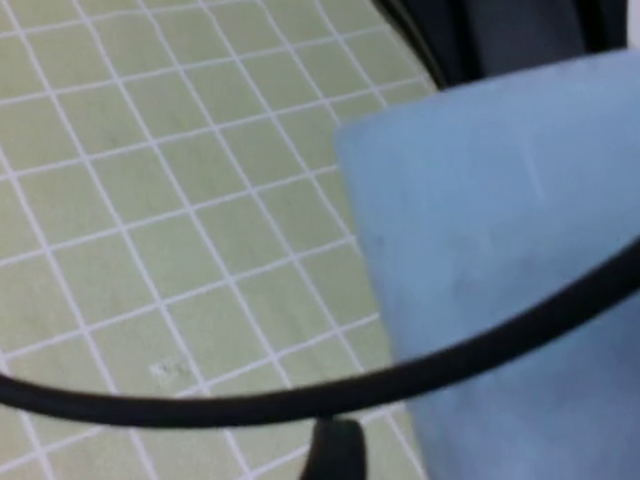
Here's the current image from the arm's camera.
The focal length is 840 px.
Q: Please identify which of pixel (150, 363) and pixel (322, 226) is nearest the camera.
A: pixel (150, 363)
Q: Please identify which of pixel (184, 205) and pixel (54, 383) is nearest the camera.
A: pixel (54, 383)
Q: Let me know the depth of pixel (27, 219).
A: approximately 42.3 cm
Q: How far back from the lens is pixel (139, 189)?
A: approximately 45.4 cm
